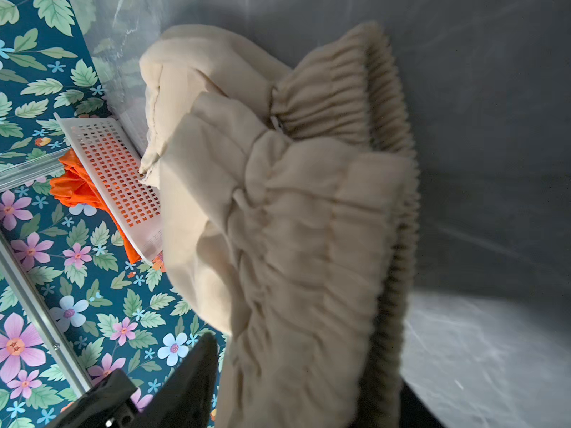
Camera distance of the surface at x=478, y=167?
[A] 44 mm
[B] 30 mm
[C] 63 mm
[C]
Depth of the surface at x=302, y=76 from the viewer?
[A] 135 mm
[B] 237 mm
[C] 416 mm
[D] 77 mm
[D]
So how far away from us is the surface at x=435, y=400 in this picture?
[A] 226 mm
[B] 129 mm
[B]
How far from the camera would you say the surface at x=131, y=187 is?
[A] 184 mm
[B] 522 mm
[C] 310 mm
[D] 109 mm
[B]
